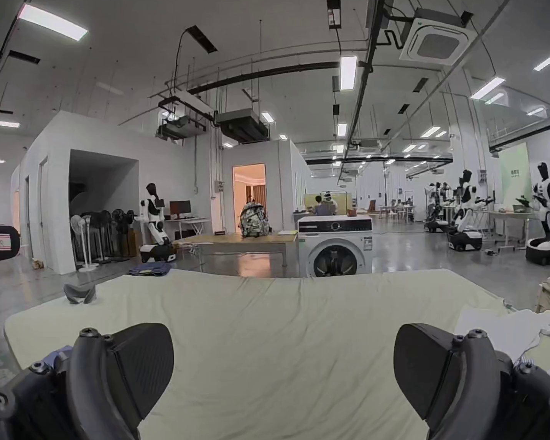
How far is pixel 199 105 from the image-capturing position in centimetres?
444.4

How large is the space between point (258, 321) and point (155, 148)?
612.8cm

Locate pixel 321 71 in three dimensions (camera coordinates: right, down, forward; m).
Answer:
(1.486, -4.839, 5.934)

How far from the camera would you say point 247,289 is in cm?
103.9

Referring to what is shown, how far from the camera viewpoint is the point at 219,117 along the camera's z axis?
553.9cm

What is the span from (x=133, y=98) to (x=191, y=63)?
264.9cm

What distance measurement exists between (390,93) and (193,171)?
311.06 inches

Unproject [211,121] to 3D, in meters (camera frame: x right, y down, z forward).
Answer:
(-1.940, -2.978, 5.983)

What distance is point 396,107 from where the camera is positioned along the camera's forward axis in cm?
769.5

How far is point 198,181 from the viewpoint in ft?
21.725

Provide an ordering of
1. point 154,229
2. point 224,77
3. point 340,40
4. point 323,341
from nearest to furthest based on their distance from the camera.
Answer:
1. point 323,341
2. point 154,229
3. point 340,40
4. point 224,77

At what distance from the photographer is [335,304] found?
812 millimetres

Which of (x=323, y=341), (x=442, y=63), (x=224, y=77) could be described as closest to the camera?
(x=323, y=341)

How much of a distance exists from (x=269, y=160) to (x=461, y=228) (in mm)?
5644

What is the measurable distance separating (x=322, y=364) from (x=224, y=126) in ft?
20.346

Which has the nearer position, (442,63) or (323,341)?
(323,341)

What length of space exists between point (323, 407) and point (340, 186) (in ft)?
28.243

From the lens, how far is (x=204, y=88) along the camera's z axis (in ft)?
13.662

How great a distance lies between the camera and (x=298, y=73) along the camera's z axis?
239.45 inches

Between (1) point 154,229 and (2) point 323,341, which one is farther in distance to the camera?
(1) point 154,229

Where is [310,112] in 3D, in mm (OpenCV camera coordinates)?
(1453, -4542, 8427)

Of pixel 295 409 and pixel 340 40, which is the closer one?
pixel 295 409

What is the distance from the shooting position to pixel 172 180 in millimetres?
5931
